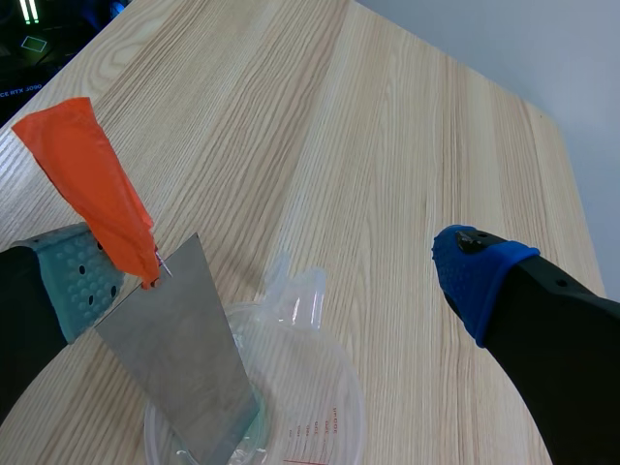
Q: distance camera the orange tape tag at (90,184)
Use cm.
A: Roughly 8.7 cm from the viewpoint.
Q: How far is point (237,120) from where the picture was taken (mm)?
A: It's 345 mm away.
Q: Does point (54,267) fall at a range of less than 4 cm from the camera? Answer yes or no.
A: No
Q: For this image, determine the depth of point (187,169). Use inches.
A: Looks like 11.8 in.
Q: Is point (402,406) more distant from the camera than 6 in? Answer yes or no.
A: Yes
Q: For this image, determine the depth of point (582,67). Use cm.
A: Depth: 55.5 cm.
